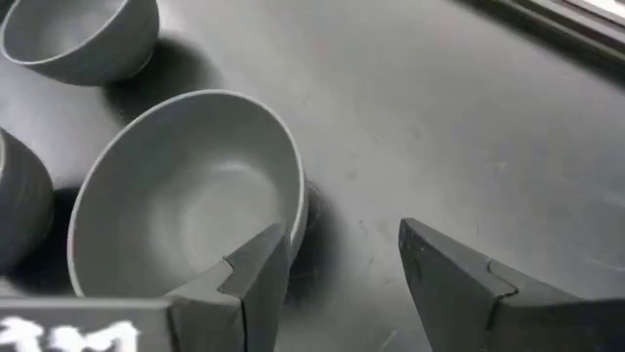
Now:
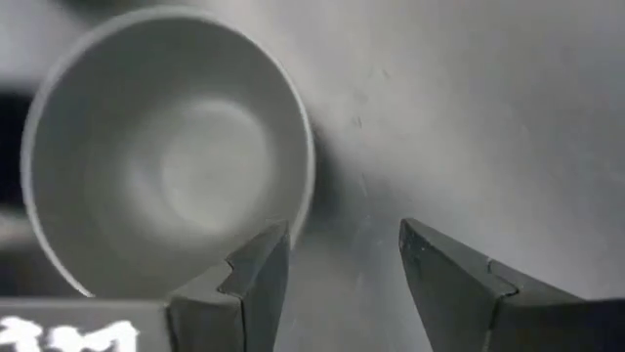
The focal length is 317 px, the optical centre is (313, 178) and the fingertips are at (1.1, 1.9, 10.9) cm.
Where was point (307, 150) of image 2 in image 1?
[299, 183]
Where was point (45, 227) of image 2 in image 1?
[76, 259]
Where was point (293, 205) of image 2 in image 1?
[291, 213]
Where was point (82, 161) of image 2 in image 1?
[118, 210]
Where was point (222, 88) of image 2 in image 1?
[237, 149]
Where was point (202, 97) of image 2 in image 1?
[222, 160]
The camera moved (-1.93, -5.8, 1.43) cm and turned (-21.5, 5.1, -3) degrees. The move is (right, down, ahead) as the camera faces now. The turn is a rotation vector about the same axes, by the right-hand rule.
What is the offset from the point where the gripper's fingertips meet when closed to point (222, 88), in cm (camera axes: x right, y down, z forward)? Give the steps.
In image 1: (237, 149)
Lens distortion: small
With the camera's turn undone = (237, 149) rotated by (21.5, -5.1, 3) degrees = (200, 10)
Parallax in y = 10 - 88 = -78 px
Pixels from centre = 10 - 178 = -168 px
Depth = (focal length * move down - pixels from centre * move ahead) / parallax = (317 * (-5.8) - (-168) * 1.43) / (-78) = (-1838.6 - (-240.24)) / (-78) = -1598.36 / (-78) = 20.5 cm
Right of the camera = (x - centre x) * depth / focal length = (222 - 313) * 20.5 / 317 = -5.9 cm
Down from the camera = (y - centre y) * depth / focal length = (88 - 178) * 20.5 / 317 = -5.8 cm
Offset = (right, down, depth) - fingertips = (-5.9, -5.8, 20.5) - (1.1, 1.9, 10.9) = (-7.0, -7.7, 9.6) cm
Between the fingers? no
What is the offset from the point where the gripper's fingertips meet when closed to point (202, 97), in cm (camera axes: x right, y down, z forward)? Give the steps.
In image 1: (222, 160)
Lens distortion: small
With the camera's turn undone = (222, 160) rotated by (21.5, -5.1, 3) degrees = (183, 22)
Parallax in y = 22 - 97 = -75 px
Pixels from centre = 22 - 178 = -156 px
Depth = (focal length * move down - pixels from centre * move ahead) / parallax = (317 * (-5.8) - (-156) * 1.43) / (-75) = (-1838.6 - (-223.08)) / (-75) = -1615.52 / (-75) = 21.5 cm
Right of the camera = (x - centre x) * depth / focal length = (202 - 313) * 21.5 / 317 = -7.5 cm
Down from the camera = (y - centre y) * depth / focal length = (97 - 178) * 21.5 / 317 = -5.5 cm
Offset = (right, down, depth) - fingertips = (-7.5, -5.5, 21.5) - (1.1, 1.9, 10.9) = (-8.6, -7.4, 10.6) cm
Between the fingers? no
